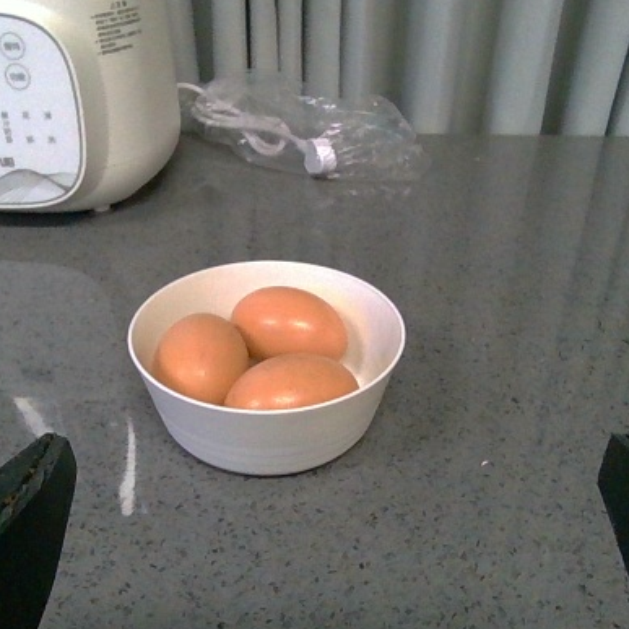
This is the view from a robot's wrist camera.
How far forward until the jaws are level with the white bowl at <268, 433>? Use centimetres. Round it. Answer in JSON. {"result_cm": 11}
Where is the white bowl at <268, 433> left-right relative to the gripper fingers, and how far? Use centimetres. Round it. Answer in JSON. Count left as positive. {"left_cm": 1}
